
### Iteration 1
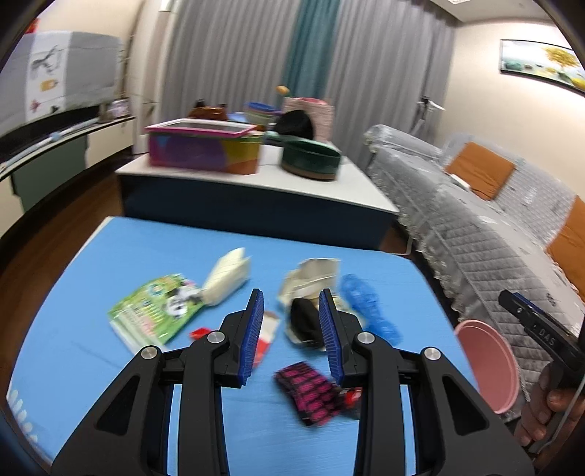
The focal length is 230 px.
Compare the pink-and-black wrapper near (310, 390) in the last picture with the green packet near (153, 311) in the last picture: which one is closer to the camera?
The pink-and-black wrapper
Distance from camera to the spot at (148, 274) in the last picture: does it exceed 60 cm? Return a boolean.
False

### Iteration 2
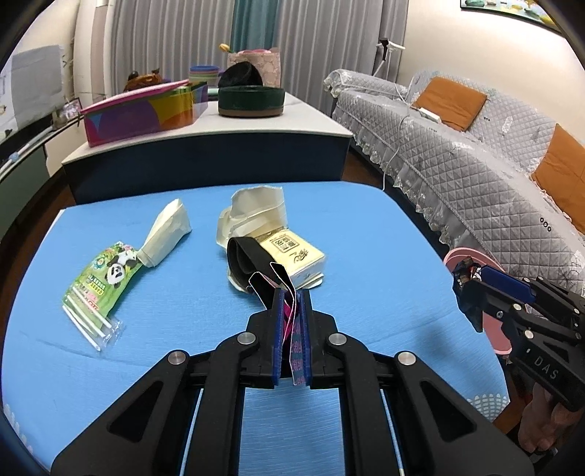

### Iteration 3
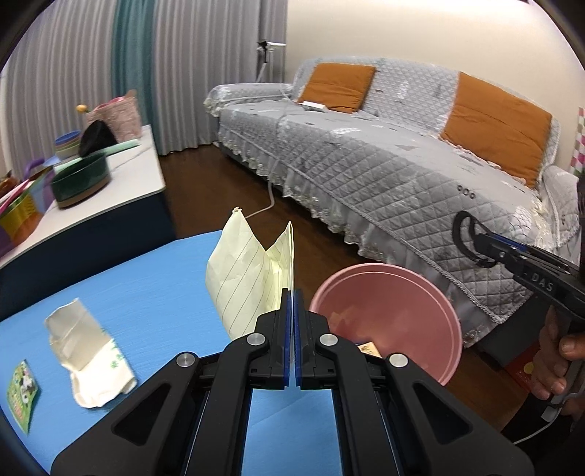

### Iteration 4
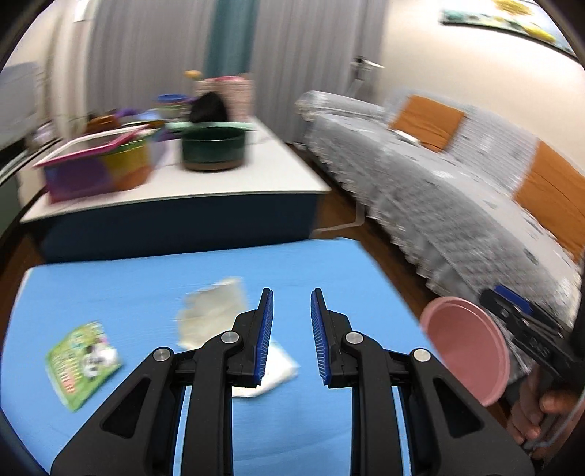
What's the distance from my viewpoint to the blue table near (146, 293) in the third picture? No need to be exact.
About 26 cm
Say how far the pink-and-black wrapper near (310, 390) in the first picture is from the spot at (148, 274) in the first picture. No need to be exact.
About 27 cm
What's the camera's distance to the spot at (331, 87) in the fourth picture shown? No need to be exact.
About 187 cm
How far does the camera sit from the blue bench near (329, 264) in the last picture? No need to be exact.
About 37 cm
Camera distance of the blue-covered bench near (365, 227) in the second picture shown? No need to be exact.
About 33 cm
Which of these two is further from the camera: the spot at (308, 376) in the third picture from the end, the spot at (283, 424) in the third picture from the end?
The spot at (283, 424) in the third picture from the end
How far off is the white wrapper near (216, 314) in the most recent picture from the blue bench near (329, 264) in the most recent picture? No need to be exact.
About 21 cm
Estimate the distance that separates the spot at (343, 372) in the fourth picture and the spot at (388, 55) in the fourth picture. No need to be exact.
About 261 cm
